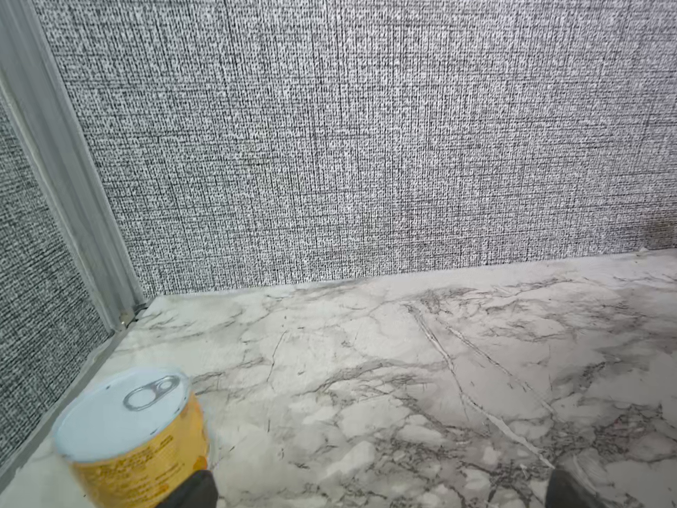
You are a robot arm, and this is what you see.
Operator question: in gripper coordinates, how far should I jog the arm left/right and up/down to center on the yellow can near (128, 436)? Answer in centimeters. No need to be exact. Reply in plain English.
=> It's 14 cm left and 7 cm down.
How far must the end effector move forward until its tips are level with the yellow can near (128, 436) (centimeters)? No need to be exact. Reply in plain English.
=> The yellow can near (128, 436) is 8 cm ahead.
